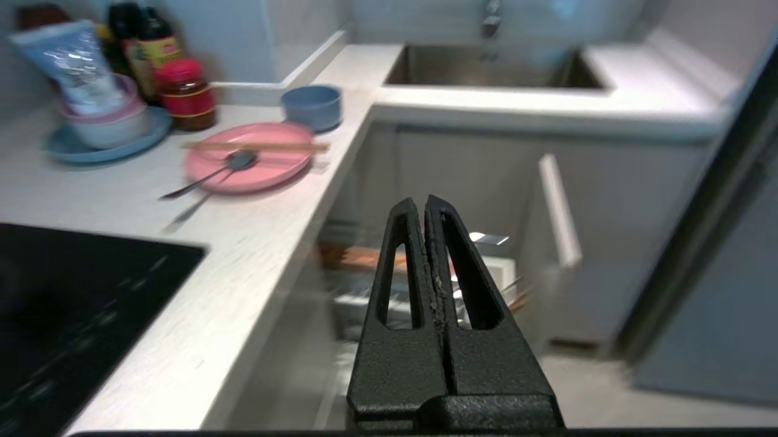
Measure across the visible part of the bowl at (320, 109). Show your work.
True span ~ 10.2 cm
Edges: (284, 109), (341, 109)
Span in pixels = 341 - 284 = 57 px
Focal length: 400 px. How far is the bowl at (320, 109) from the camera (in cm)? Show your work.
Depth = focal length * true span / span in pixels = 400 * 10.2 / 57 = 71.6 cm
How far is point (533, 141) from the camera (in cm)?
83.8
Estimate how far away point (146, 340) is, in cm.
37.9
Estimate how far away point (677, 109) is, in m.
0.75
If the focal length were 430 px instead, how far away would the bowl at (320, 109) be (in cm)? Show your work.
Depth = focal length * true span / span in pixels = 430 * 10.2 / 57 = 76.9 cm
